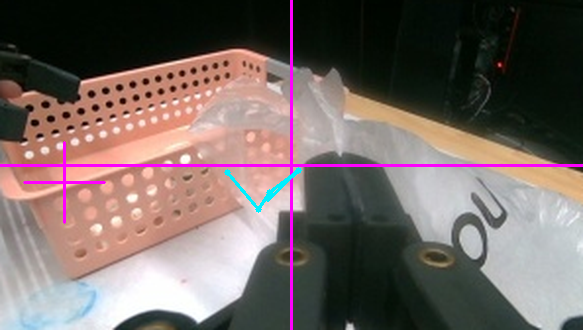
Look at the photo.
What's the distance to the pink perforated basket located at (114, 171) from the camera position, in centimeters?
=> 29.6 centimetres
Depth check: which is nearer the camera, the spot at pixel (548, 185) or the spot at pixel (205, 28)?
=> the spot at pixel (548, 185)
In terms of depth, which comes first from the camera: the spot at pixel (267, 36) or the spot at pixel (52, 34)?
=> the spot at pixel (52, 34)
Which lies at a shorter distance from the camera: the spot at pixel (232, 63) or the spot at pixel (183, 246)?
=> the spot at pixel (183, 246)
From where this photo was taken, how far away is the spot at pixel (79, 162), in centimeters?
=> 46.9 centimetres
